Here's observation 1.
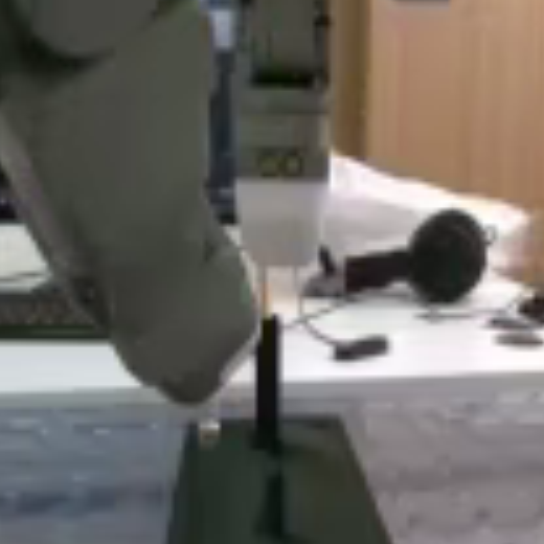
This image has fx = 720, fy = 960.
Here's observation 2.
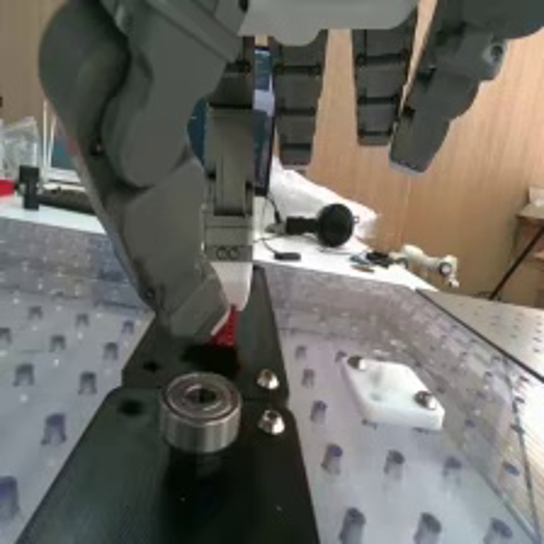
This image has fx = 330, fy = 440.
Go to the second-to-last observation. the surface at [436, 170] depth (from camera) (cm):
260
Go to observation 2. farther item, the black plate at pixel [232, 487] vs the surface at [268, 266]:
surface at [268, 266]
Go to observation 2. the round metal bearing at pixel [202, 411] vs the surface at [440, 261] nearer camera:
round metal bearing at pixel [202, 411]
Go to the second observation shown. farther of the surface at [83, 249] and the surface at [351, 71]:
surface at [351, 71]
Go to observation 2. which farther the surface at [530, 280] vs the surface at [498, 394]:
surface at [530, 280]
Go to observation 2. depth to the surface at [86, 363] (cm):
15
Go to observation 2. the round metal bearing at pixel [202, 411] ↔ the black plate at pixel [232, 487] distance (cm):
2
